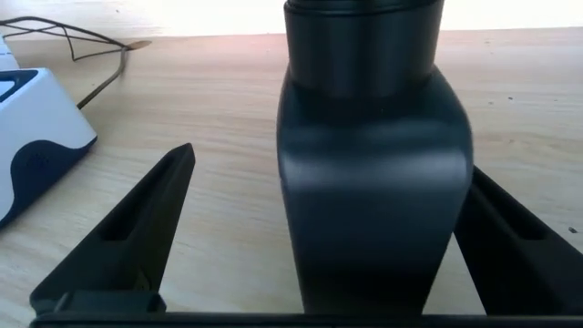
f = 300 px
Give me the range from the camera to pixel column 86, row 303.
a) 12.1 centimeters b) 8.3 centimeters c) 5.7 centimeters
c)
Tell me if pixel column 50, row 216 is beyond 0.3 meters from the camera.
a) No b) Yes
a)
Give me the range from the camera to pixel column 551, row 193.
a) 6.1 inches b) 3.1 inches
a)
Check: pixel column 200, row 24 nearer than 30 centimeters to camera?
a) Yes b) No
b)
